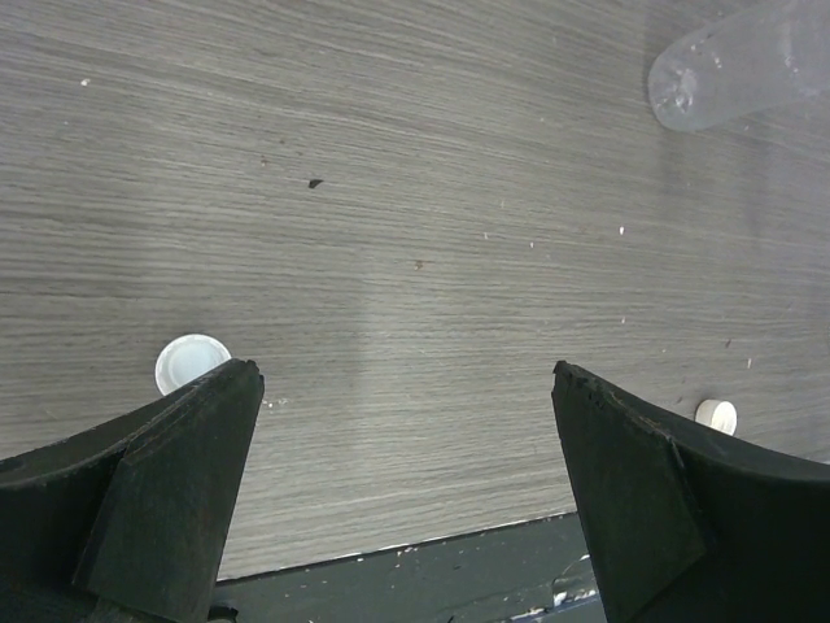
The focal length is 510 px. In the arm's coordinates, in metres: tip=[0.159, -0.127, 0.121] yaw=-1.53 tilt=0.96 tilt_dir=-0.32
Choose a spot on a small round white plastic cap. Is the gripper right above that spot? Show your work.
Small round white plastic cap: pixel (191, 356)
Where the gripper would land: (301, 351)
Offset right in the image ≈ -0.050 m
Offset up in the image ≈ 0.000 m
Image right, in the arm's axes = (cos(yaw), sin(yaw)) = (cos(-1.53), sin(-1.53)) = (0.041, -0.999)
Image up, in the arm's axes = (-sin(yaw), cos(yaw)) = (0.999, 0.041)
Move = offset right × image right + offset up × image up = -0.050 × (0.041, -0.999) + 0.000 × (0.999, 0.041) = (-0.002, 0.050) m
Target = tip + move = (0.159, -0.127) + (-0.002, 0.050) = (0.157, -0.077) m
Distance to move = √((-0.002)² + 0.050²) = 0.050 m
Lined up (within 0.02 m)? 0.050 ≥ 0.02, so no
